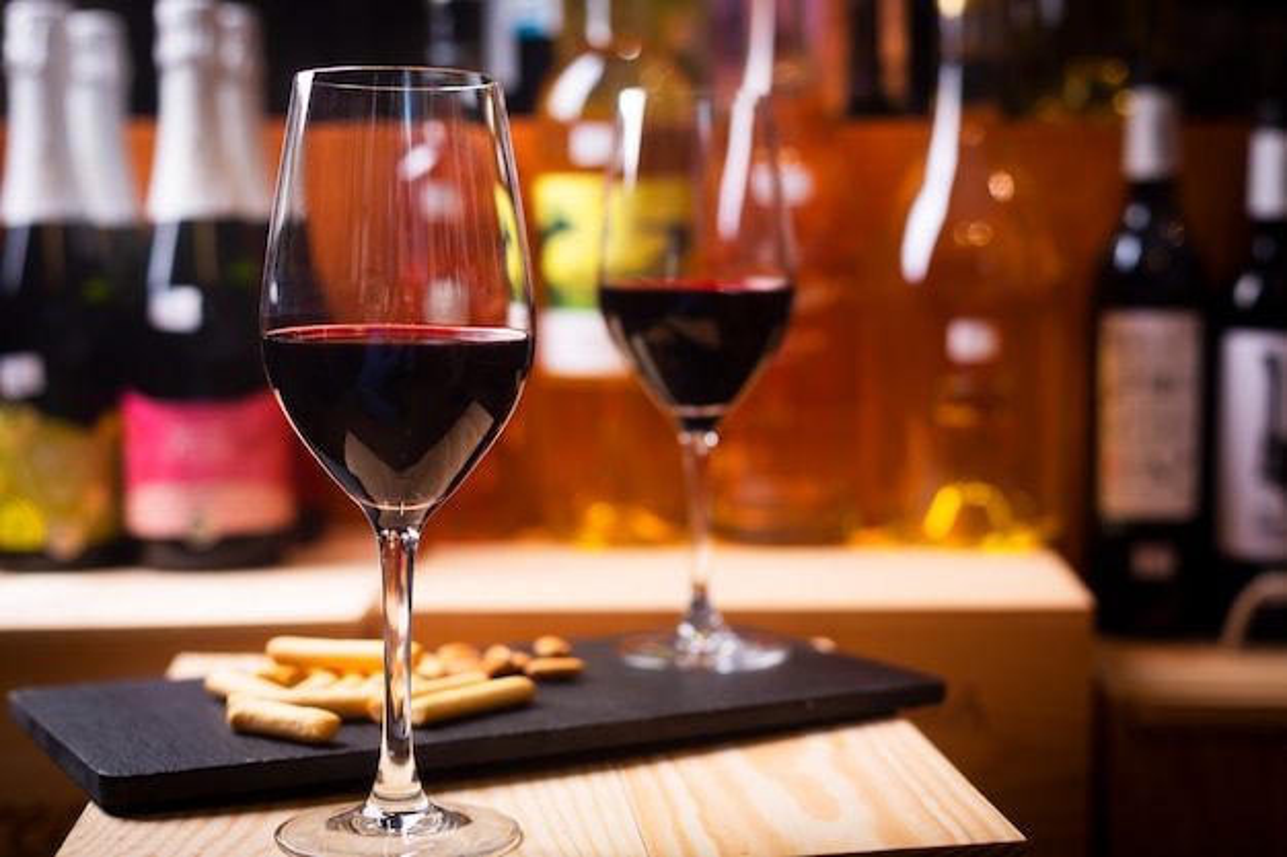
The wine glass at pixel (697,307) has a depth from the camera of 3.5ft.
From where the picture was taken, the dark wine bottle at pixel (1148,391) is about 4.7ft away.
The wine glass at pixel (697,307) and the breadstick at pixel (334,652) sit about 0.6ft from each other.
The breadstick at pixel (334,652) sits 3.3ft from the camera.
